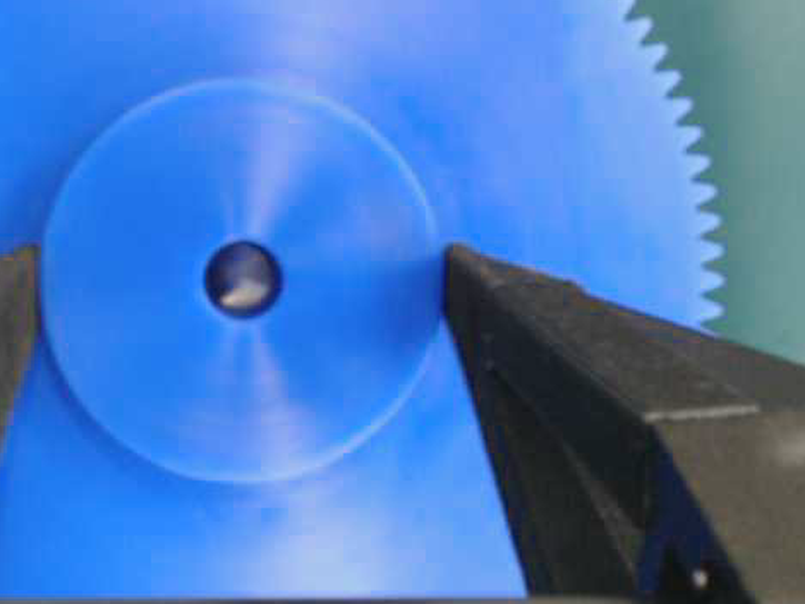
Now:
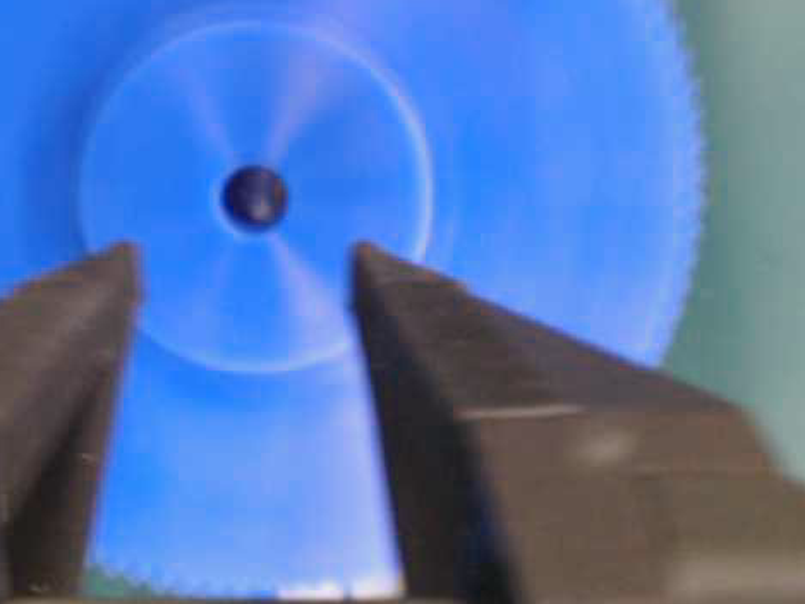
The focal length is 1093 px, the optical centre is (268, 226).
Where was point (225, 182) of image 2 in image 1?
[208, 263]
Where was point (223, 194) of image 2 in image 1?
[206, 277]
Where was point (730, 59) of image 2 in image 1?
[756, 116]
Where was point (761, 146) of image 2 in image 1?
[788, 211]
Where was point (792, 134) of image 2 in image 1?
out of view
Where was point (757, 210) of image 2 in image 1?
[783, 280]
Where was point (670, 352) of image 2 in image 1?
hidden
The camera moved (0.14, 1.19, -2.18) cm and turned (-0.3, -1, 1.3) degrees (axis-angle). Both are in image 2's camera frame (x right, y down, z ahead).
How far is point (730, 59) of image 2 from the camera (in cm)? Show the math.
Match in image 1: (756, 116)
Lens distortion: small
With the camera's turn undone = (756, 116) rotated by (0.3, 1, -1.3) degrees = (777, 98)
Shift in x = 777 − 730 = 47 px
Pixels from centre = 777 − 268 = 509 px
Depth = (focal length × move right − pixels from centre × move ahead) ÷ shift = (1093 × 0.14 − 509 × (-2.18)) ÷ 47 = (153.02 − (-1109.62)) ÷ 47 = 1262.64 ÷ 47 = 26.9 cm
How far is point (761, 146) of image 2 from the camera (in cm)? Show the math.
Match in image 1: (788, 211)
Lens distortion: small
With the camera's turn undone = (788, 211) rotated by (0.3, 1, -1.3) degrees = (811, 193)
Shift in x = 811 − 761 = 50 px
Pixels from centre = 811 − 268 = 543 px
Depth = (focal length × move right − pixels from centre × move ahead) ÷ shift = (1093 × 0.14 − 543 × (-2.18)) ÷ 50 = (153.02 − (-1183.74)) ÷ 50 = 1336.76 ÷ 50 = 26.7 cm
